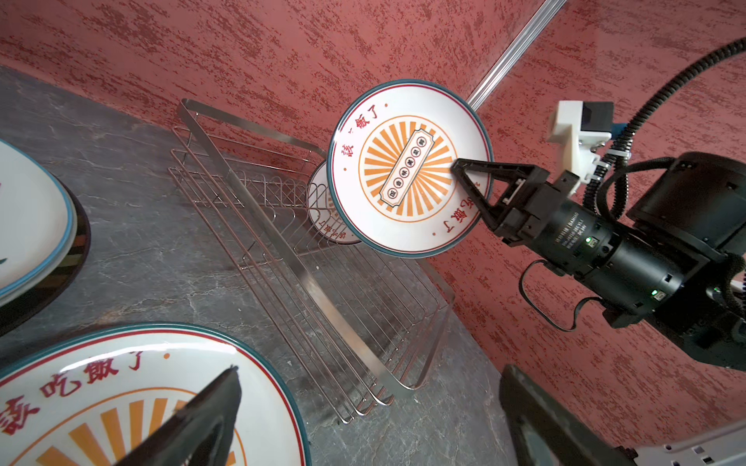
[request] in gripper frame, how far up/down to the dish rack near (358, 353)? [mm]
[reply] 98 millimetres down
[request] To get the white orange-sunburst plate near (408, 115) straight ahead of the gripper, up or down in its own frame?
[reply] up
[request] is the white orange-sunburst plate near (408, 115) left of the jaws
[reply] no
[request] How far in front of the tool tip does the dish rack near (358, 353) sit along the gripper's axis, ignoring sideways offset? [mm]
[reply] 94 millimetres
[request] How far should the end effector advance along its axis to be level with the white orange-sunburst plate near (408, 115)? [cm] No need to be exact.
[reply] 26 centimetres
